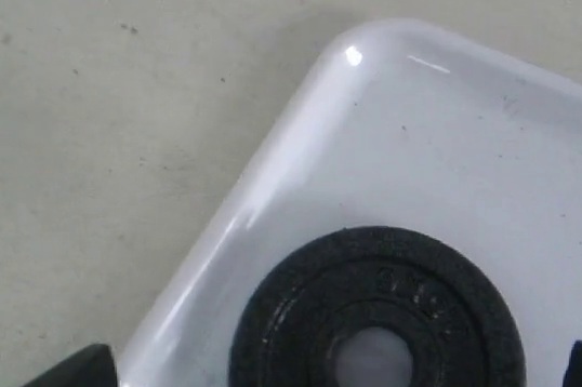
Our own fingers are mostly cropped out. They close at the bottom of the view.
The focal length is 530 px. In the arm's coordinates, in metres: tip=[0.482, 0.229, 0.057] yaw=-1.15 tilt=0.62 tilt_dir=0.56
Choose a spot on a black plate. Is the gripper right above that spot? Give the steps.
Black plate: pixel (293, 369)
Going straight down, the gripper lands at: (352, 379)
Error right in the image ≈ -0.016 m
Error up in the image ≈ 0.003 m
Image right, in the arm's axes = (cos(yaw), sin(yaw)) = (cos(-1.15), sin(-1.15)) = (0.408, -0.913)
Image up, in the arm's axes = (-sin(yaw), cos(yaw)) = (0.913, 0.408)
Move = error right × image right + error up × image up = -0.016 × (0.408, -0.913) + 0.003 × (0.913, 0.408) = (-0.004, 0.016) m
Goal = tip + move = (0.482, 0.229) + (-0.004, 0.016) = (0.478, 0.245) m
Length of the move = √((-0.004)² + 0.016²) = 0.016 m
Lined up (within 0.02 m)? 0.016 < 0.02, so yes
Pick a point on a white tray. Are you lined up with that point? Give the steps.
White tray: pixel (454, 142)
Going straight down, the gripper lands at: (352, 379)
Error right in the image ≈ 0.034 m
Error up in the image ≈ 0.081 m
Image right, in the arm's axes = (cos(yaw), sin(yaw)) = (cos(-1.15), sin(-1.15)) = (0.408, -0.913)
Image up, in the arm's axes = (-sin(yaw), cos(yaw)) = (0.913, 0.408)
Move = error right × image right + error up × image up = 0.034 × (0.408, -0.913) + 0.081 × (0.913, 0.408) = (0.088, 0.002) m
Goal = tip + move = (0.482, 0.229) + (0.088, 0.002) = (0.570, 0.231) m
Length of the move = √(0.088² + 0.002²) = 0.088 m
Lined up (within 0.02 m)? 0.088 ≥ 0.02, so no
